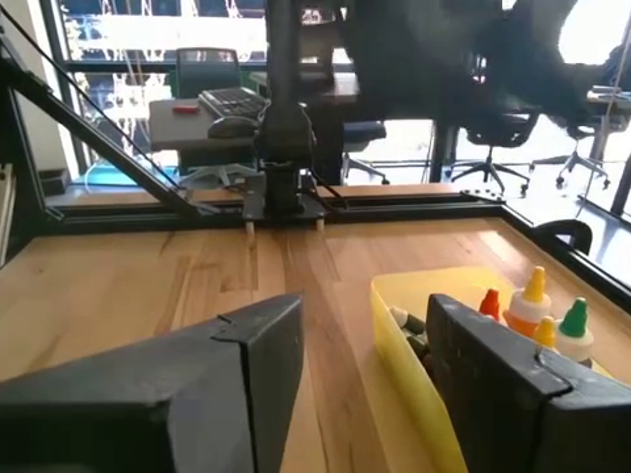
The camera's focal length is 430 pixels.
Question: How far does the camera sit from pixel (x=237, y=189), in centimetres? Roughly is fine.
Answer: approximately 79 centimetres

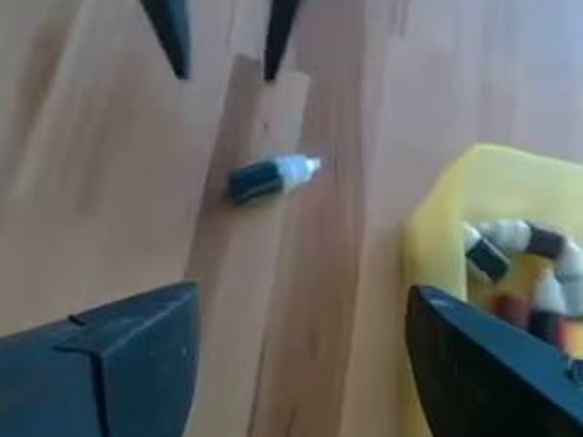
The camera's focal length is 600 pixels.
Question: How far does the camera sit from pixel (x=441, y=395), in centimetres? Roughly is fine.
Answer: approximately 9 centimetres

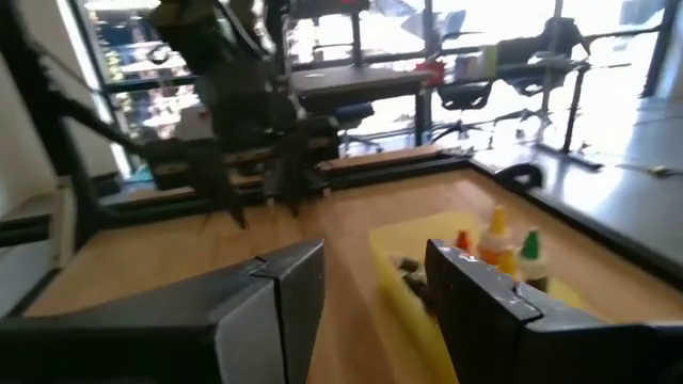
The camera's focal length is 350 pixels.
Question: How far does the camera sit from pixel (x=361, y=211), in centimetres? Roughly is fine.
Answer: approximately 59 centimetres

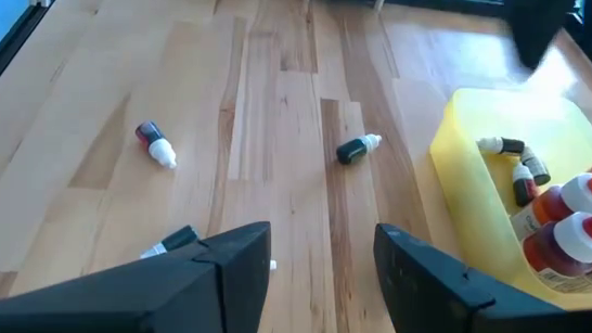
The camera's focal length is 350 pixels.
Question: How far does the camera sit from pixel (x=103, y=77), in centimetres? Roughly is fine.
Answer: approximately 36 centimetres

